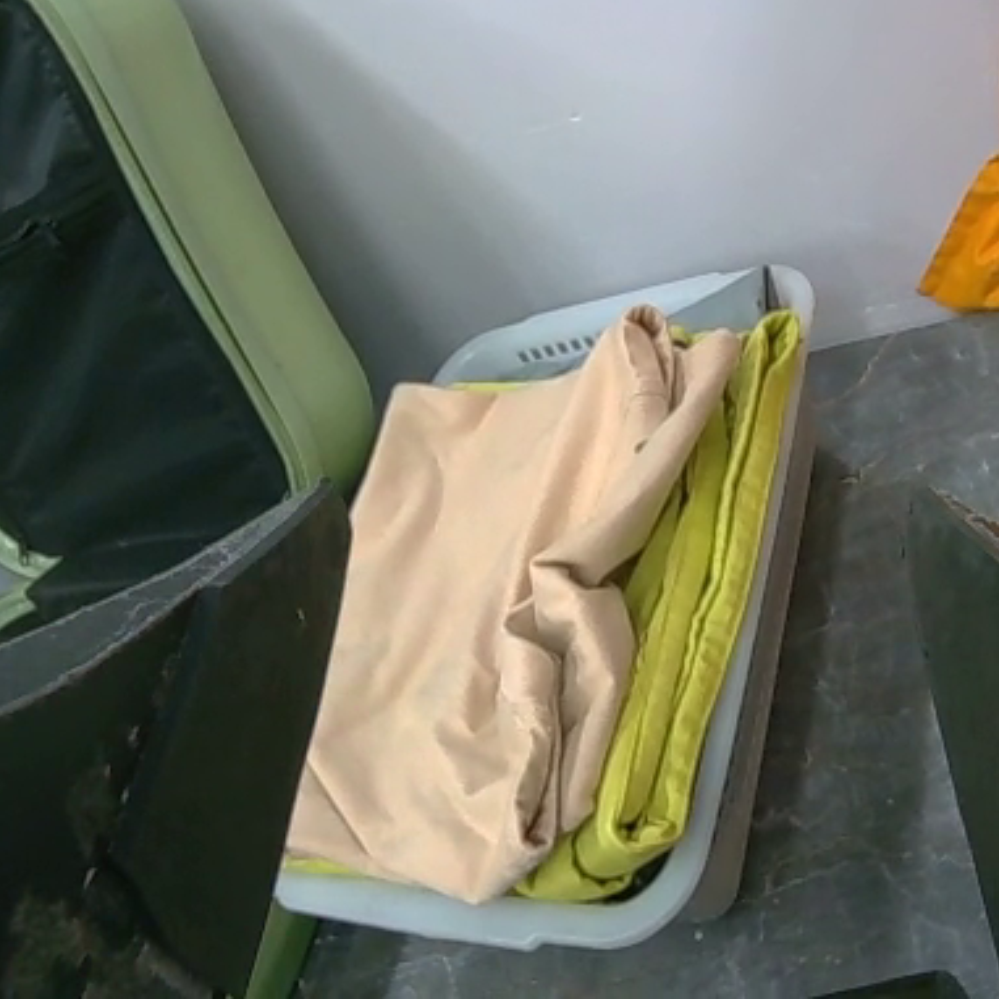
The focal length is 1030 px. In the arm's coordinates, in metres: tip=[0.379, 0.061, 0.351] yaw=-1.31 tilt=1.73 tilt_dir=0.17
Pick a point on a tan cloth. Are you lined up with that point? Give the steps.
Tan cloth: at (481, 643)
Where the gripper would land if lowered vertically: below the image
Offset right in the image ~ -0.182 m
Offset up in the image ~ 0.167 m
Image right, in the arm's axes = (cos(yaw), sin(yaw)) = (cos(-1.31), sin(-1.31)) = (0.258, -0.966)
Image up, in the arm's axes = (-sin(yaw), cos(yaw)) = (0.966, 0.258)
Move = offset right * image right + offset up * image up = -0.182 * (0.258, -0.966) + 0.167 * (0.966, 0.258) = (0.114, 0.219) m
Target = tip + move = (0.379, 0.061) + (0.114, 0.219) = (0.493, 0.280) m
Length of the move = sqrt(0.114**2 + 0.219**2) = 0.247 m
Lined up (within 0.02 m)? 0.247 >= 0.02, so no
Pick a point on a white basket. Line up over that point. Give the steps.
White basket: at (690, 887)
Where the gripper would land if lowered vertically: below the image
Offset right in the image ~ -0.103 m
Offset up in the image ~ 0.059 m
Image right, in the arm's axes = (cos(yaw), sin(yaw)) = (cos(-1.31), sin(-1.31)) = (0.258, -0.966)
Image up, in the arm's axes = (-sin(yaw), cos(yaw)) = (0.966, 0.258)
Move = offset right * image right + offset up * image up = -0.103 * (0.258, -0.966) + 0.059 * (0.966, 0.258) = (0.030, 0.115) m
Target = tip + move = (0.379, 0.061) + (0.030, 0.115) = (0.409, 0.176) m
Length of the move = sqrt(0.030**2 + 0.115**2) = 0.119 m
Lined up before the move (within 0.02 m)? 0.119 >= 0.02, so no
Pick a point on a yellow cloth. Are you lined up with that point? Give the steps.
Yellow cloth: at (690, 578)
Where the gripper would land if lowered vertically: below the image
Offset right in the image ~ -0.085 m
Offset up in the image ~ 0.170 m
Image right, in the arm's axes = (cos(yaw), sin(yaw)) = (cos(-1.31), sin(-1.31)) = (0.258, -0.966)
Image up, in the arm's axes = (-sin(yaw), cos(yaw)) = (0.966, 0.258)
Move = offset right * image right + offset up * image up = -0.085 * (0.258, -0.966) + 0.170 * (0.966, 0.258) = (0.142, 0.126) m
Target = tip + move = (0.379, 0.061) + (0.142, 0.126) = (0.521, 0.187) m
Length of the move = sqrt(0.142**2 + 0.126**2) = 0.190 m
Lined up (within 0.02 m)? 0.190 >= 0.02, so no
